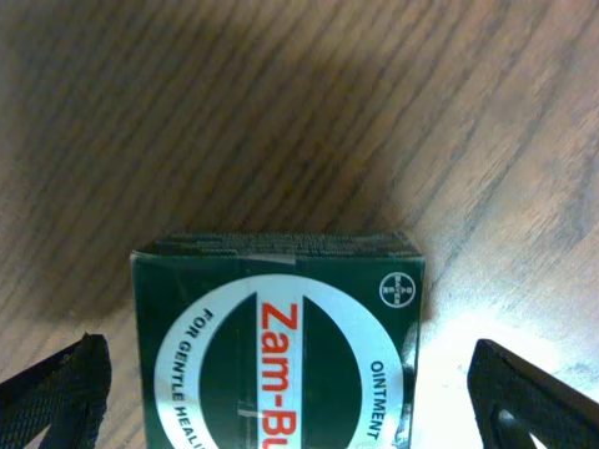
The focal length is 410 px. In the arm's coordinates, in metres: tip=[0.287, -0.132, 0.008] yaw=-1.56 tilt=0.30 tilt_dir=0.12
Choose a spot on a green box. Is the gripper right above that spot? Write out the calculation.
Green box: at (280, 312)
Going straight down, the gripper lands at: (287, 371)
Gap right in the picture ≈ -0.002 m
Gap up in the picture ≈ 0.016 m
Picture right, in the arm's axes = (cos(yaw), sin(yaw)) = (cos(-1.56), sin(-1.56)) = (0.011, -1.000)
Picture up, in the arm's axes = (-sin(yaw), cos(yaw)) = (1.000, 0.011)
Move = gap right × picture right + gap up × picture up = -0.002 × (0.011, -1.000) + 0.016 × (1.000, 0.011) = (0.016, 0.002) m
New position = tip + move = (0.287, -0.132) + (0.016, 0.002) = (0.303, -0.130) m
Length of the move = √(0.016² + 0.002²) = 0.016 m
Lined up (within 0.02 m)? 0.016 < 0.02, so yes
